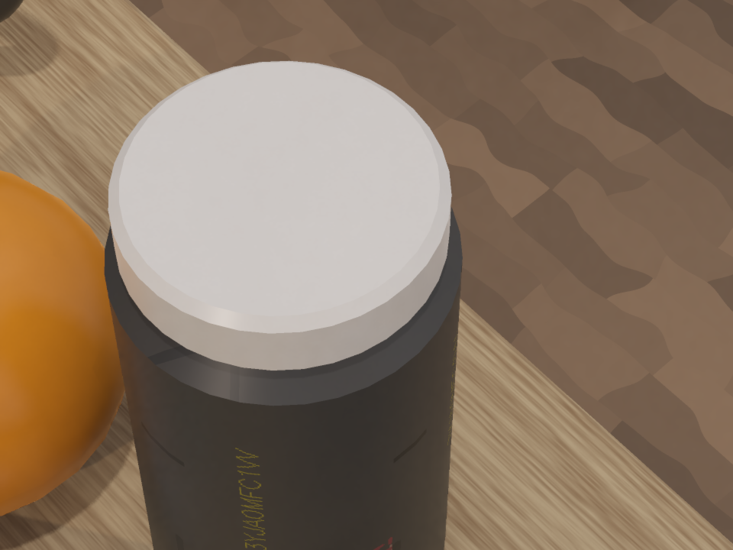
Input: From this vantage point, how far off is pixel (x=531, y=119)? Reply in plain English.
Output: Pixel (x=531, y=119) sits 1.721 meters from the camera.
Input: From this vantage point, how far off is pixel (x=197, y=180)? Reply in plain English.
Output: Pixel (x=197, y=180) sits 0.352 meters from the camera.
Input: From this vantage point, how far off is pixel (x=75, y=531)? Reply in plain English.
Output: Pixel (x=75, y=531) sits 0.459 meters from the camera.
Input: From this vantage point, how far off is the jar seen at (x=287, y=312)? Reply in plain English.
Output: The jar seen at (x=287, y=312) sits 0.337 meters from the camera.
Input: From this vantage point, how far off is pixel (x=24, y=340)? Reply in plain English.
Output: Pixel (x=24, y=340) sits 0.414 meters from the camera.
